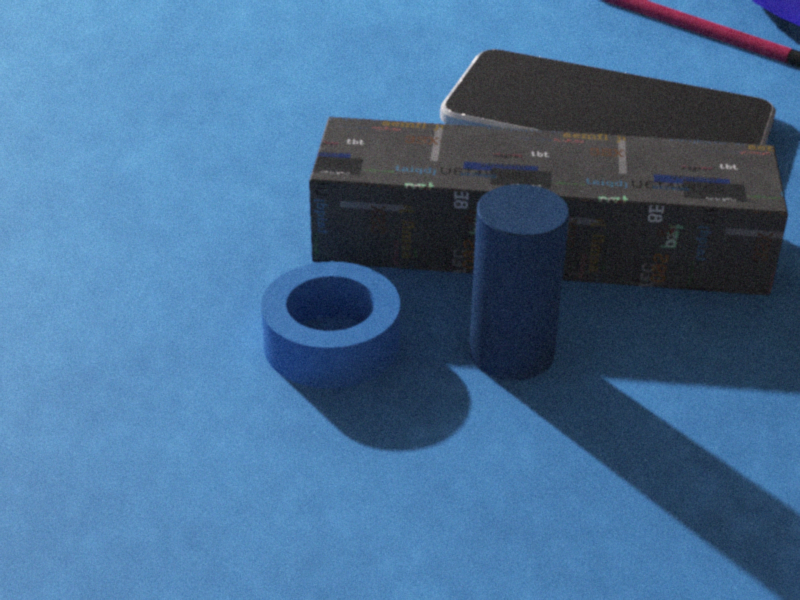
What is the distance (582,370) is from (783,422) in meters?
0.072

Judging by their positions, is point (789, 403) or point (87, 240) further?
point (87, 240)

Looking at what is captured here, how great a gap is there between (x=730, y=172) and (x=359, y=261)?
14.8 centimetres

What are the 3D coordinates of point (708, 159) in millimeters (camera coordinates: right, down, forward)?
(120, -55, 526)

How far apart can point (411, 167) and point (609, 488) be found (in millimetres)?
152

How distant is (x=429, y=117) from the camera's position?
0.626 m

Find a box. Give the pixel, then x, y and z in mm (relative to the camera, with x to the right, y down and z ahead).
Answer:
(604, 183), at (78, -44, 511)

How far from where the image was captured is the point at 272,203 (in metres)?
0.569

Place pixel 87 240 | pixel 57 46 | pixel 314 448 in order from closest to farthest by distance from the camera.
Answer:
pixel 314 448, pixel 87 240, pixel 57 46

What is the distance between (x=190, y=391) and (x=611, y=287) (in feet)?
0.551

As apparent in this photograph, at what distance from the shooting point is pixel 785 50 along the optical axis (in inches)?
26.27

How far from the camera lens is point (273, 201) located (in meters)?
0.570

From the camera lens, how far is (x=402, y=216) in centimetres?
51.7

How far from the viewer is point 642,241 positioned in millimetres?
512

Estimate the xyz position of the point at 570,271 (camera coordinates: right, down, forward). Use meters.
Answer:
(0.066, -0.011, 0.524)

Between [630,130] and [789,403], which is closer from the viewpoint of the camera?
[789,403]

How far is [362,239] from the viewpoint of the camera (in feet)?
1.725

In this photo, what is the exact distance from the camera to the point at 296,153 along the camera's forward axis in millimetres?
600

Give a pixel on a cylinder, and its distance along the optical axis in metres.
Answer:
(517, 280), 0.453 metres
